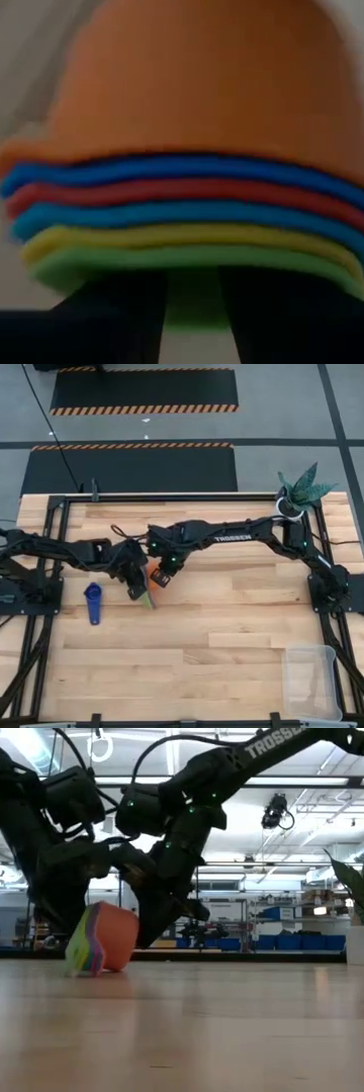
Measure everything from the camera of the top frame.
Query: From where this photo was taken, how far away is the stacked measuring cups at (x=196, y=197)? Answer in inches. Digits only.
Result: 2.7
Query: How far is the stacked measuring cups at (x=196, y=197) to point (x=151, y=120)? Answer in inches. Digits only.
Result: 0.7
Query: Assess if point (x=13, y=99) is at a larger distance from the camera than point (x=243, y=100).
Result: yes
Query: how far is it point (x=243, y=100) to point (x=13, y=99)
Answer in inches. Digits only.
Result: 3.6
Query: How far does point (x=151, y=120) lie from the point of view of this shot? Answer in inches. Digits only.
Result: 2.7
Query: how far away is point (x=269, y=205) from the camera in this shot
Answer in inches. Digits only.
Result: 2.8
Query: depth from camera for point (x=52, y=88)
Answer in inches. Digits only.
Result: 5.2
